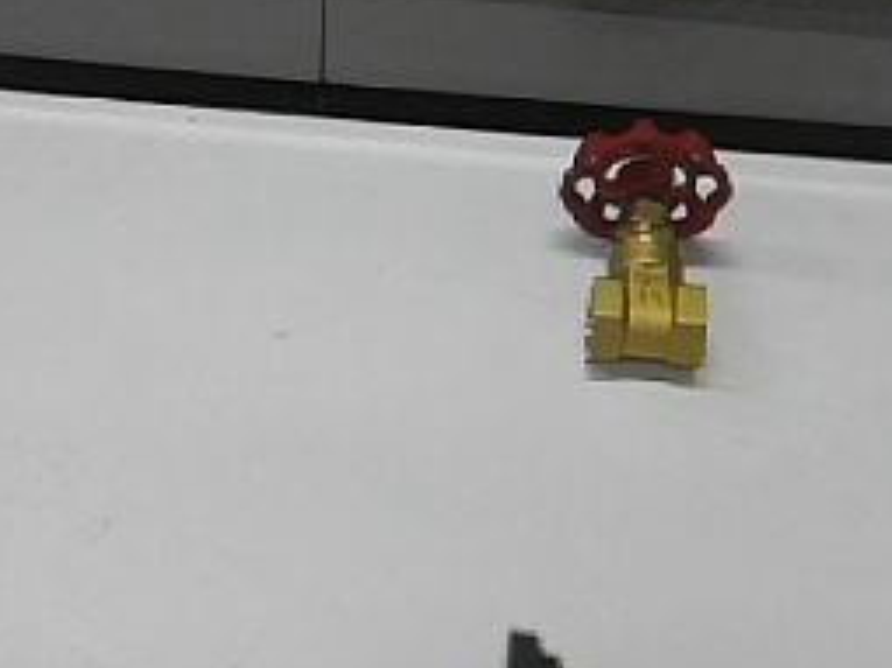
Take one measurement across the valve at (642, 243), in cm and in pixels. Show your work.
True span ~ 7.3 cm
Edges: (634, 358), (651, 124)
Apparent span = sqrt((651 - 634)**2 + (358 - 124)**2) = 235 px
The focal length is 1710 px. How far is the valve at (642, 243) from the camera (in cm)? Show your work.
Depth = focal length * true span / apparent span = 1710 * 7.3 / 235 = 53.1 cm
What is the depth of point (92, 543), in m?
0.44
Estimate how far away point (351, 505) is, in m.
0.46
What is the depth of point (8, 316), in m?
0.50
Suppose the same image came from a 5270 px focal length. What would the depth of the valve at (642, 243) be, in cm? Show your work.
Depth = focal length * true span / apparent span = 5270 * 7.3 / 235 = 163.7 cm
